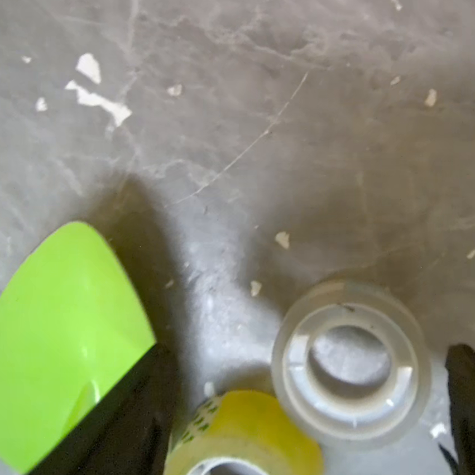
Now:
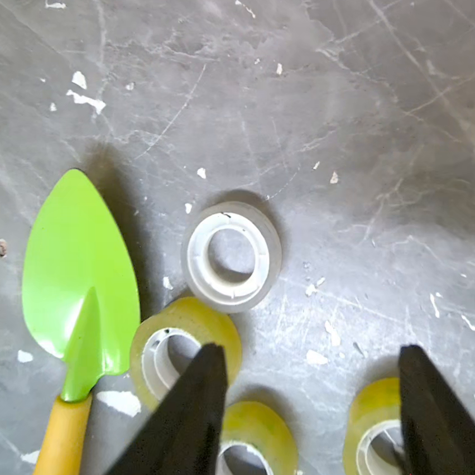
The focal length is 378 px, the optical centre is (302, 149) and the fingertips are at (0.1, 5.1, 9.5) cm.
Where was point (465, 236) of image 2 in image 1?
out of view
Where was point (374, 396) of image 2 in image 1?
out of view
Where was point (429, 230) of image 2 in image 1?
out of view
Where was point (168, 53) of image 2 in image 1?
[246, 46]
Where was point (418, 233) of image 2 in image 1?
out of view
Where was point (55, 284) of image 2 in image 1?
[31, 380]
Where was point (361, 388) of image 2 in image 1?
out of view
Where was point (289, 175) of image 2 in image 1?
[427, 262]
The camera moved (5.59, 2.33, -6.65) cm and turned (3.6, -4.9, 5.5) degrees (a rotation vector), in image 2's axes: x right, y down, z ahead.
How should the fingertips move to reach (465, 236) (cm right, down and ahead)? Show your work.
Same point in image 1: out of view, so can't triangulate
Depth ≈ 15.9 cm
Right of the camera ≈ 6.8 cm
Down from the camera ≈ 3.4 cm
From the fingertips = (right, down, depth) - fingertips = (6.8, 3.4, 15.9) - (0.1, 5.1, 9.5) = (6.7, -1.7, 6.4) cm
Is that point where the fingertips would close? no
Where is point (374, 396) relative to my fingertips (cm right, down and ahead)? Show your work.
Same point in image 1: out of view, so can't triangulate
Depth ≈ 16.3 cm
Right of the camera ≈ 3.1 cm
Down from the camera ≈ 9.9 cm
From the fingertips = (right, down, depth) - fingertips = (3.1, 9.9, 16.3) - (0.1, 5.1, 9.5) = (3.0, 4.8, 6.8) cm
Is that point where the fingertips would close? no
